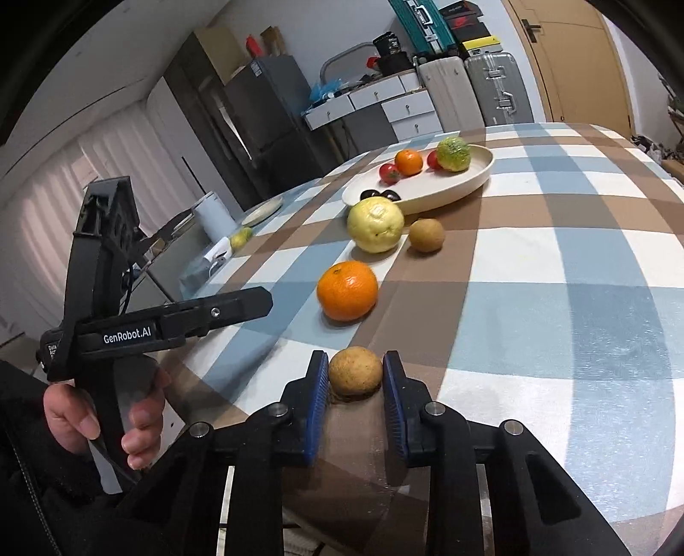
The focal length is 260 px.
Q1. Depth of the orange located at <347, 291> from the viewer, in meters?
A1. It's 0.16 meters away.

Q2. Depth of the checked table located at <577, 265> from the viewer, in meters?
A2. It's 0.12 meters away.

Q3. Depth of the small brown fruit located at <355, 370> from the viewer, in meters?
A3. It's 0.12 meters away.

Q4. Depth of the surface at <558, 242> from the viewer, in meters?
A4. It's 0.15 meters away.

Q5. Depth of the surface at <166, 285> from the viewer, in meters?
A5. It's 1.07 meters away.

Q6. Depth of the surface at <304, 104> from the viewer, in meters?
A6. It's 1.87 meters away.

